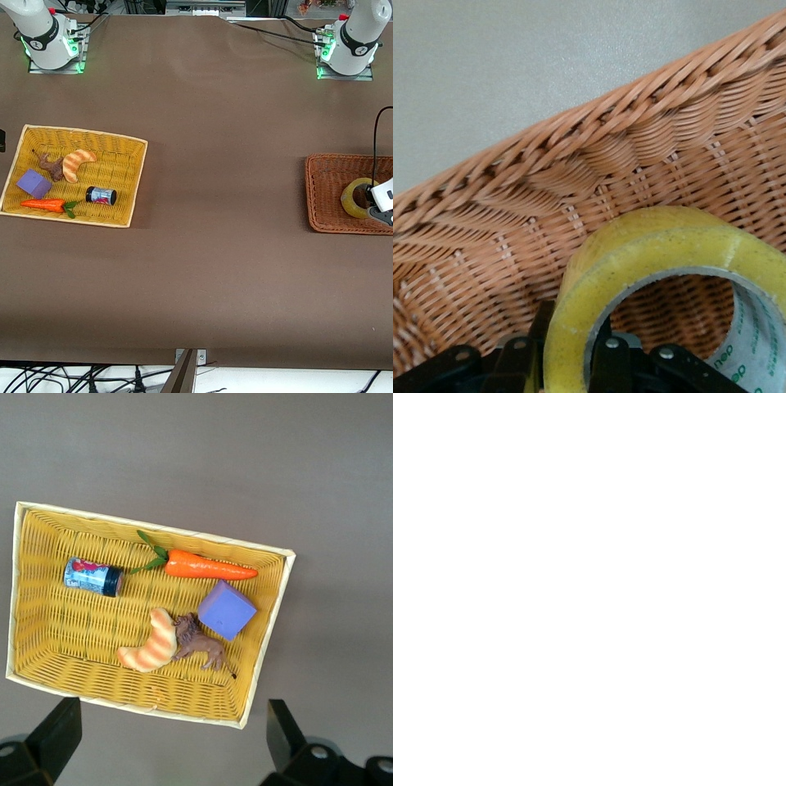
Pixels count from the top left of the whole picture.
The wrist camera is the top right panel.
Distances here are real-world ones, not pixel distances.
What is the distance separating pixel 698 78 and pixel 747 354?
0.415 ft

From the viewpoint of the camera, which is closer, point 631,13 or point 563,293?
point 563,293

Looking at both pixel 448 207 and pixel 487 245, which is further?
pixel 487 245

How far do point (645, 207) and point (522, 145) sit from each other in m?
0.08

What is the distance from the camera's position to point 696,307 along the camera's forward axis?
185mm

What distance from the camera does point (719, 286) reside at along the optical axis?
0.18 meters

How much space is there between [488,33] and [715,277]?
183mm

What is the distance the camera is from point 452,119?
17.7 centimetres

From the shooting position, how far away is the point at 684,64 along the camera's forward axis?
110 mm

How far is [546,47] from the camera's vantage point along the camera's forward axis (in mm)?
168

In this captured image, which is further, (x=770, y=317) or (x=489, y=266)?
(x=489, y=266)

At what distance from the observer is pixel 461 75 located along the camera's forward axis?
173mm

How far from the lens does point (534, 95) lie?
17.3cm

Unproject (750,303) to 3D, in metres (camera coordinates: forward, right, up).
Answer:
(0.146, 0.075, -0.050)

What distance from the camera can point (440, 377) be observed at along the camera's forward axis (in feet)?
0.32

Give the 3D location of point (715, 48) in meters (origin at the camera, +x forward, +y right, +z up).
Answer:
(0.109, 0.043, 0.051)
